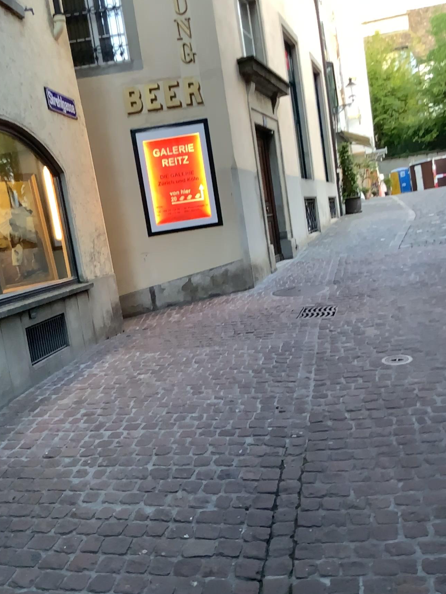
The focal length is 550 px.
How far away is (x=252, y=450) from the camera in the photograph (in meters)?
2.86

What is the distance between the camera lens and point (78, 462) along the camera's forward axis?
2912 millimetres

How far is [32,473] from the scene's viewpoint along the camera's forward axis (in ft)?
9.35

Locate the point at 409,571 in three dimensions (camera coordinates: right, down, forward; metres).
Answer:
(0.62, 0.91, 1.87)

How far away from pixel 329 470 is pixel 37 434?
1.77 m

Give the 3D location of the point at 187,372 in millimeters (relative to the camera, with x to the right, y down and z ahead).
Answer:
(-273, 582, 4254)

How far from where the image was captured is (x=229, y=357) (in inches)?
179

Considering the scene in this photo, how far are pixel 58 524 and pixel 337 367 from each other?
2249 mm

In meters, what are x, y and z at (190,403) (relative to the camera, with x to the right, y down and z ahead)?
(-0.21, 0.69, 3.60)

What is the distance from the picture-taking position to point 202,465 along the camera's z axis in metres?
2.75

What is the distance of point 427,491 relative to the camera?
228 centimetres

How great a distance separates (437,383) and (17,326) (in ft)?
9.82

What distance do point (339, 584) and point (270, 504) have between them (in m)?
0.55

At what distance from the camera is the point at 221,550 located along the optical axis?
210 centimetres

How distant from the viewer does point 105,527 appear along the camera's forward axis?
2.32 metres

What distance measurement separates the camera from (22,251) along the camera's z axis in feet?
15.0

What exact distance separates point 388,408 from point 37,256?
10.5ft

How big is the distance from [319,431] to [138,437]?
101 cm
